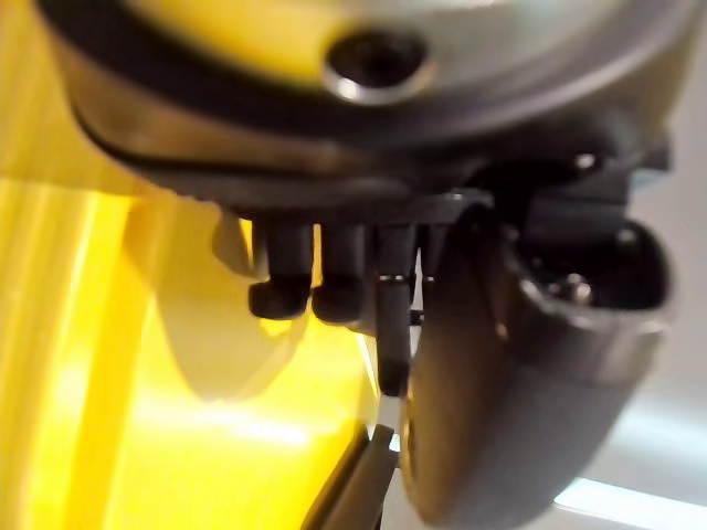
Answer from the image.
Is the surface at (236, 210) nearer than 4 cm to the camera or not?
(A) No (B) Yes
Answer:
A
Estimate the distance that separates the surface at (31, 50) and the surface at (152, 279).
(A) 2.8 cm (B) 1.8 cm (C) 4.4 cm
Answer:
C
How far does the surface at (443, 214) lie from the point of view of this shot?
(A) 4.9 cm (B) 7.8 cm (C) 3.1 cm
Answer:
B
